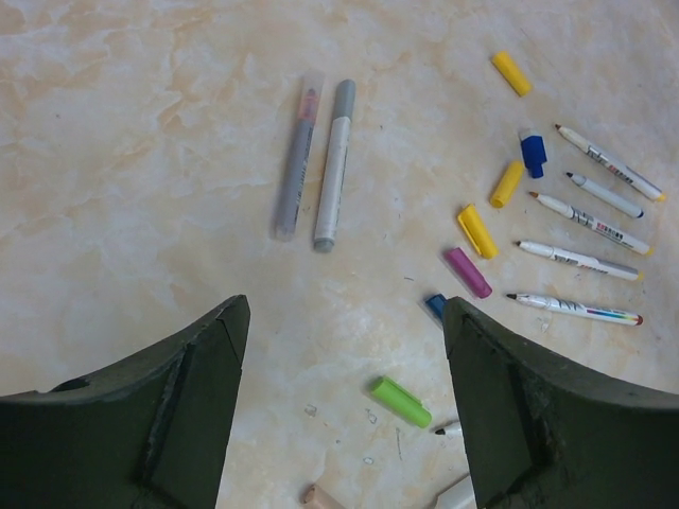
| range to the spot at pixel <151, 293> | 22.4 centimeters |
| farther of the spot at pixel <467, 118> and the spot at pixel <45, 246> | the spot at pixel <467, 118> |
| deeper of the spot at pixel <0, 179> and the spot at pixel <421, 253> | the spot at pixel <421, 253> |
